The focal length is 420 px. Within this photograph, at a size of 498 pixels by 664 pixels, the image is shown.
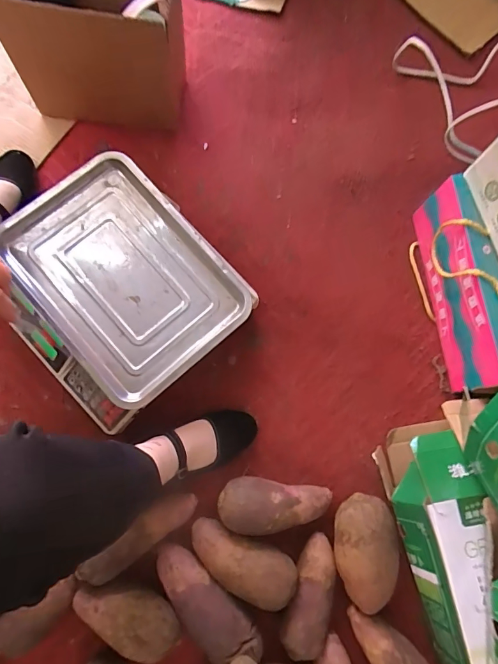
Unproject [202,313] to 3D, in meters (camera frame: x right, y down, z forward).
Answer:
(-0.073, -0.027, 0.636)

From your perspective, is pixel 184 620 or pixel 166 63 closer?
pixel 184 620

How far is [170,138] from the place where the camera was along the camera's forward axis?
803mm

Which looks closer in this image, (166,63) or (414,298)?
(166,63)

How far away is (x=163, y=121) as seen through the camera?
772 millimetres

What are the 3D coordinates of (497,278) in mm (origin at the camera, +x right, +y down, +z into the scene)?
(364, -77, 636)

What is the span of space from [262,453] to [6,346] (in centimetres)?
47.3

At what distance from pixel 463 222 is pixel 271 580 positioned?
0.605 metres

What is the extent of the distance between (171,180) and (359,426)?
1.831ft

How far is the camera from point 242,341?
72.7 cm

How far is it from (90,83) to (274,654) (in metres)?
0.962

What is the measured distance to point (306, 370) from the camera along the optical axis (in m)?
0.736

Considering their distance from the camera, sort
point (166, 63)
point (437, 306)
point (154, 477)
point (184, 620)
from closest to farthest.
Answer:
point (154, 477)
point (184, 620)
point (166, 63)
point (437, 306)

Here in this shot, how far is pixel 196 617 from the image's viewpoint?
573 mm

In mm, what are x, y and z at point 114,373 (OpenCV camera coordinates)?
(-198, 62, 604)

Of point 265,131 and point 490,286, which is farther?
point 265,131

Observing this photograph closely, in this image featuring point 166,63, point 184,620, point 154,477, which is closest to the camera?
point 154,477

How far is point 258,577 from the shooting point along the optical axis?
587 mm

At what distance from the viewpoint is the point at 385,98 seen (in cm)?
85.0

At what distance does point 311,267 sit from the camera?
766 millimetres

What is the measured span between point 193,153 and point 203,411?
487 millimetres

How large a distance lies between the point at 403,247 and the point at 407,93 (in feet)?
1.058

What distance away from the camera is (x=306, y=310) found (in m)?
0.752
